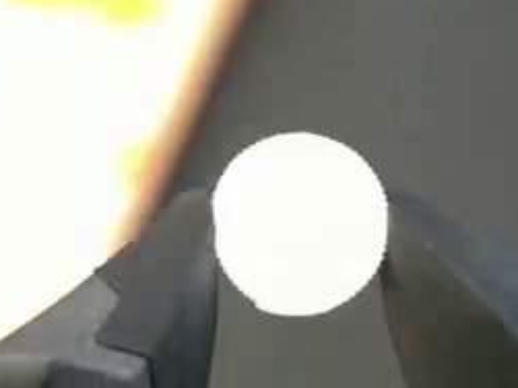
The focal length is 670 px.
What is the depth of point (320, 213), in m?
0.095
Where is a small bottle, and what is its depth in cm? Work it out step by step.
Location: (300, 221)
Endpoints: (300, 133), (300, 316)
Size in pixels = 316 − 133 = 183 px
Actual size ≈ 2.6 cm
Distance = focal length × actual size ÷ size in pixels = 670 × 2.6 ÷ 183 = 9.5 cm
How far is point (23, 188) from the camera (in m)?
0.312
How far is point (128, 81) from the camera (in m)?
0.326
